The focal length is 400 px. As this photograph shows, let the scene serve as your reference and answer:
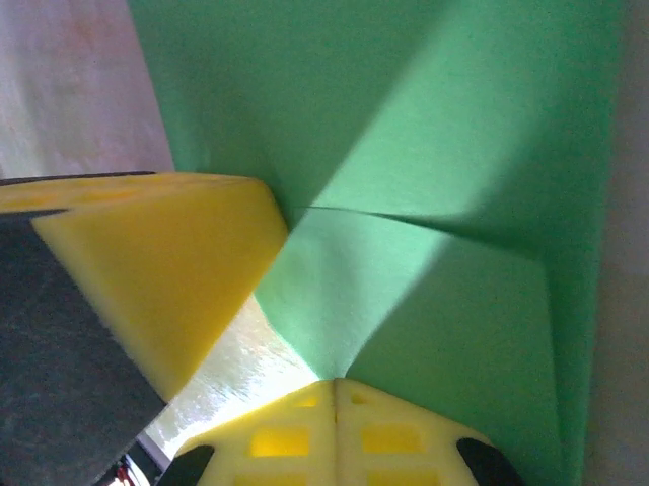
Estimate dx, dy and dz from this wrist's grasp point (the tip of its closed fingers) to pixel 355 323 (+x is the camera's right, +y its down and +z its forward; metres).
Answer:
(0.004, -0.020, -0.010)

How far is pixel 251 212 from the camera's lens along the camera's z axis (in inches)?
3.10

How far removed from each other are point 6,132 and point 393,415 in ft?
0.96

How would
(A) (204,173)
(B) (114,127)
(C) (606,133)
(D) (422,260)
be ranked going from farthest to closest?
(B) (114,127) > (A) (204,173) > (D) (422,260) > (C) (606,133)

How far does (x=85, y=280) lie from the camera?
2.25 inches

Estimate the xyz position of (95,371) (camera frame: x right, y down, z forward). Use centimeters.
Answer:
(-3.6, 2.0, 6.1)

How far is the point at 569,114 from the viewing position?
45 mm

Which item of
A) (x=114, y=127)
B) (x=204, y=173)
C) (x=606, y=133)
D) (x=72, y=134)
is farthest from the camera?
(x=72, y=134)

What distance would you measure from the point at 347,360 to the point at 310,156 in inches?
1.80

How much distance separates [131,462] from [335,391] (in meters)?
0.31

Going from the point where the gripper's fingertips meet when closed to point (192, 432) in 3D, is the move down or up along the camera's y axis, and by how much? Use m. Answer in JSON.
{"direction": "down", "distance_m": 0.059}

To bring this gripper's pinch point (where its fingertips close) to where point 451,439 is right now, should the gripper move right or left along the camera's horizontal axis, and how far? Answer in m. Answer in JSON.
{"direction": "right", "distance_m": 0.018}

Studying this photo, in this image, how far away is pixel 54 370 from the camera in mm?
60

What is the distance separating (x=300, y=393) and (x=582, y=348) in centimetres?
5.3

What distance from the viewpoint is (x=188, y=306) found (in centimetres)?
6.7

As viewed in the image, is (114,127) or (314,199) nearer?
(314,199)

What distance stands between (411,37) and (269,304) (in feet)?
0.23

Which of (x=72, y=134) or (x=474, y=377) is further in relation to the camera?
(x=72, y=134)

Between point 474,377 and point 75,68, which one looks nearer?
point 474,377

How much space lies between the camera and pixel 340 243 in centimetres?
7.7

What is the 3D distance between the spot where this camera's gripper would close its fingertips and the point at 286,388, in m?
0.03

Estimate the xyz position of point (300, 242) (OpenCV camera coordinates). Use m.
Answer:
(-0.006, 0.000, 0.085)

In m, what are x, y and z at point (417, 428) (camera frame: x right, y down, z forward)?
(0.016, 0.033, 0.069)

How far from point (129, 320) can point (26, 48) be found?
0.17m

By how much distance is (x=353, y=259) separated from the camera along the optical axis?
0.251 ft

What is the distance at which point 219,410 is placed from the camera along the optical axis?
15.8 cm

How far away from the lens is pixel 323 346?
0.305ft
